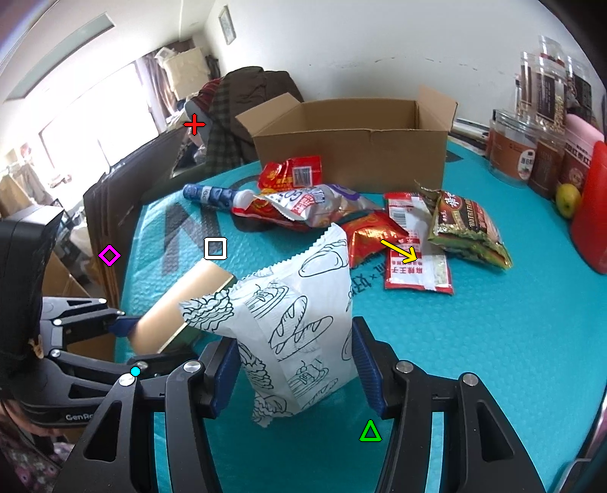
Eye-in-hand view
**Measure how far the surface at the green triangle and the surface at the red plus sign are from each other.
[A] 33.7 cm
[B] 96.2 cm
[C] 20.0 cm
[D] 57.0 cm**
B

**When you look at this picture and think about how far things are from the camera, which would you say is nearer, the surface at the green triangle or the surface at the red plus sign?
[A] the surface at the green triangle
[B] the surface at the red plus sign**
A

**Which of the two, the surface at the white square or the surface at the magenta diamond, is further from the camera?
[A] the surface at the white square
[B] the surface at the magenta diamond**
B

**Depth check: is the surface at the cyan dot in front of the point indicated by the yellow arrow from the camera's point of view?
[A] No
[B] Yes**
B

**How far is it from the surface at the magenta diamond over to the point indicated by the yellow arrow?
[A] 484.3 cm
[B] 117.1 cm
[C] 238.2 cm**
B

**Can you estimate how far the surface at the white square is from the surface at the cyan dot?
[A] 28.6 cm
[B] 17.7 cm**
B

